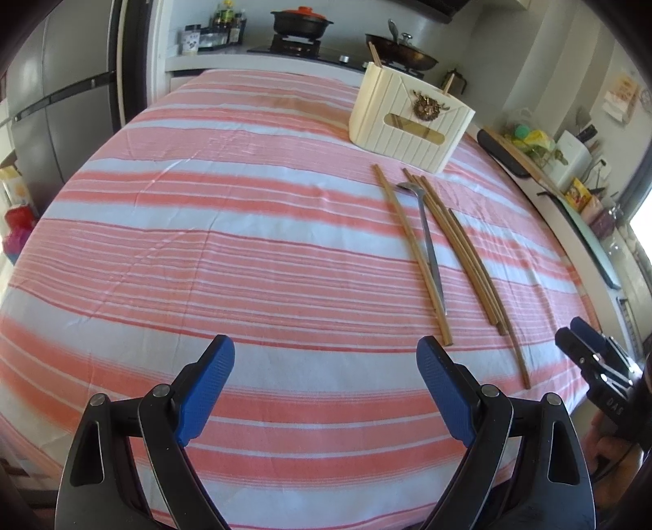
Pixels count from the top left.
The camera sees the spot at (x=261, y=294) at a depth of 0.16 meters.
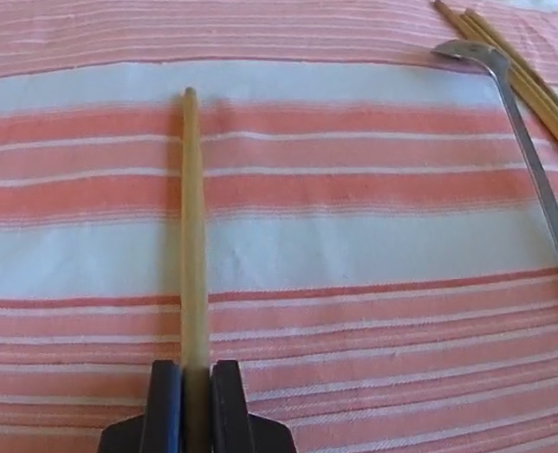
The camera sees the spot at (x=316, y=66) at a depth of 0.21 meters.
